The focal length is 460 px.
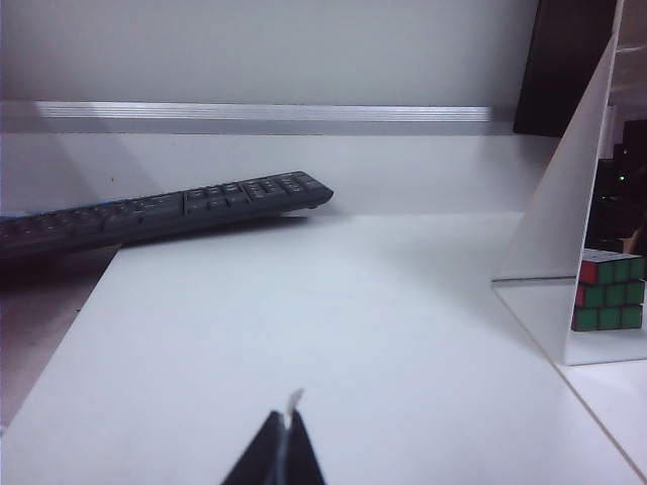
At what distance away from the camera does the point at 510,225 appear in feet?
1.718

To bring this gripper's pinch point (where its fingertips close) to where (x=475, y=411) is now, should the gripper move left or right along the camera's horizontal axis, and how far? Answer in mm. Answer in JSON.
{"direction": "right", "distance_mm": 92}

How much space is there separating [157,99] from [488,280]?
435 millimetres

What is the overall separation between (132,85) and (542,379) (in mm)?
529

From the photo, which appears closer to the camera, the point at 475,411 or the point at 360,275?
the point at 475,411

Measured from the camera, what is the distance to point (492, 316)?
356 millimetres

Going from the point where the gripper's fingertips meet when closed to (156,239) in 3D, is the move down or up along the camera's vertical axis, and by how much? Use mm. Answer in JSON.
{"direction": "up", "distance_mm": 42}

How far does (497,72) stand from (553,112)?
0.310 ft

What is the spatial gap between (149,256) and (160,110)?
211 mm

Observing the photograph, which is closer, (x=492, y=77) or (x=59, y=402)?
(x=59, y=402)

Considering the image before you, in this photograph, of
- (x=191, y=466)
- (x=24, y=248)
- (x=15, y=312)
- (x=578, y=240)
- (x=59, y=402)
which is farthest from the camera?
(x=24, y=248)

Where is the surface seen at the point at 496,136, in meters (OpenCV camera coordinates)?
(0.214, -0.139, 0.600)

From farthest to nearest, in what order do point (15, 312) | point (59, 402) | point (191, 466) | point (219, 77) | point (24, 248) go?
point (219, 77) > point (24, 248) > point (15, 312) > point (59, 402) > point (191, 466)

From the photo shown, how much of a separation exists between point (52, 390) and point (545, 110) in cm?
56.1

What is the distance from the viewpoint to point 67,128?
0.543 meters

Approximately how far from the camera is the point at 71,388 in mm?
272

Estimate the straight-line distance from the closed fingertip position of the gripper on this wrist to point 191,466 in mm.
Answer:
163

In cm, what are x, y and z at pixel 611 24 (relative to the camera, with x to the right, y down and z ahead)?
(30.5, -24.0, 50.3)

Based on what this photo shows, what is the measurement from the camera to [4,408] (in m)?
0.272

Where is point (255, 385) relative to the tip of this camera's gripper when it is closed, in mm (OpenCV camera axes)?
(-37, 48, 184)

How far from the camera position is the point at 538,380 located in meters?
0.293

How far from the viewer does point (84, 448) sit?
0.235 metres

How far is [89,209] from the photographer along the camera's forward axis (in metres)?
0.497

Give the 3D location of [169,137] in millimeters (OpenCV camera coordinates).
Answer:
(-197, -128, 556)

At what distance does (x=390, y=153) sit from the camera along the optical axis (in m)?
0.590

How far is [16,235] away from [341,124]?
0.366 metres
